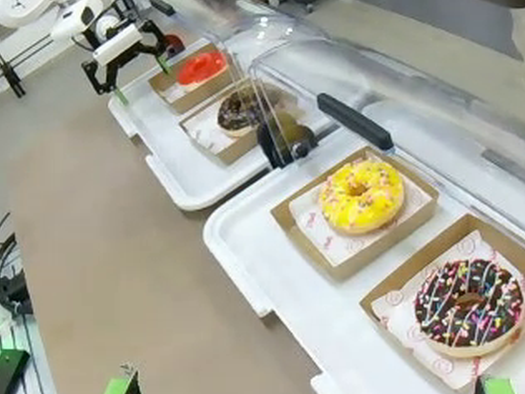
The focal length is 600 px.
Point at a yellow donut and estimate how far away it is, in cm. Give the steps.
Position in the image: (363, 197)
Endpoints: (322, 209), (402, 183)
Apparent size = √((402 − 322)² + (209 − 183)²) = 84 px
Actual size ≈ 9.1 cm
Depth = focal length × actual size / apparent size = 600 × 9.1 / 84 = 65.0 cm
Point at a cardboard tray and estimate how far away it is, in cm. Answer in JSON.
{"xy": [281, 211], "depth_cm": 67.2}
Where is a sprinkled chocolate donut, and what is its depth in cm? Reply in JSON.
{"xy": [469, 305], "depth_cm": 48.8}
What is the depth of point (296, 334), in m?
0.557
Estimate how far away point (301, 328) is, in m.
0.575
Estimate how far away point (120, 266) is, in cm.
75.6
